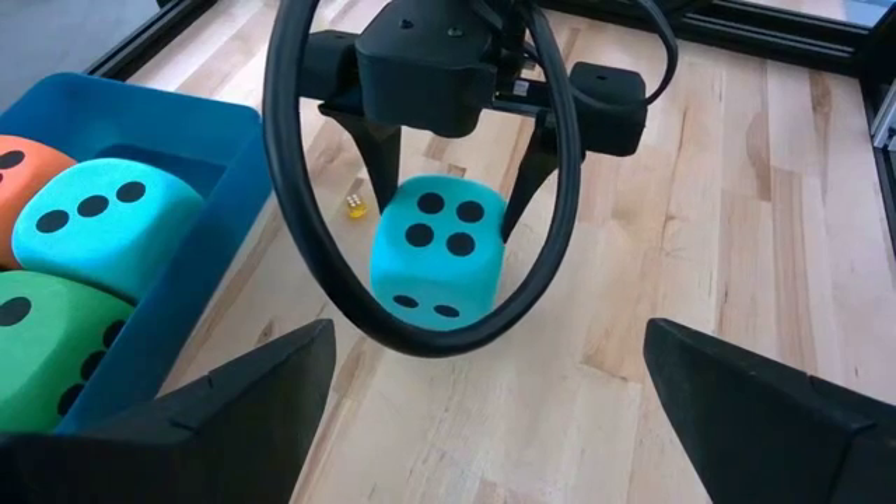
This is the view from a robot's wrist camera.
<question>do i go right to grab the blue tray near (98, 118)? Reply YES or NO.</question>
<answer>NO</answer>
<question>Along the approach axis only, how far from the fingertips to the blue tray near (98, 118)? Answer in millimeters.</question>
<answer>About 303 mm</answer>
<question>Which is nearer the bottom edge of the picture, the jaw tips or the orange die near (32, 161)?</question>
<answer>The jaw tips</answer>
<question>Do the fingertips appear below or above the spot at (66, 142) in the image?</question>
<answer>Below</answer>
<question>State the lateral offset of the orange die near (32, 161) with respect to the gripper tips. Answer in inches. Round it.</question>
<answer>Left by 11 in</answer>
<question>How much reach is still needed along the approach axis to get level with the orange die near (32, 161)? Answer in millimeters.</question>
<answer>About 195 mm</answer>
